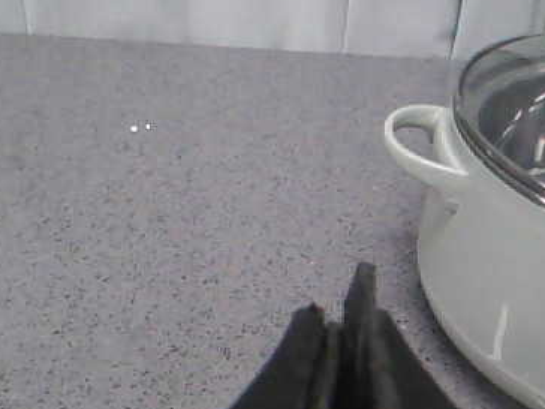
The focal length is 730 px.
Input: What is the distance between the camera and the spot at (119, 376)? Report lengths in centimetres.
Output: Roughly 40.2 centimetres.
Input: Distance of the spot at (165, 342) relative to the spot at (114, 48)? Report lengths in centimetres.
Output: Roughly 41.1 centimetres.
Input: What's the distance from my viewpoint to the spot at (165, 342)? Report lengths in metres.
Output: Roughly 0.423 metres.
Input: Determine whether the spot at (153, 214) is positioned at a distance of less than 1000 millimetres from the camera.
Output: Yes.
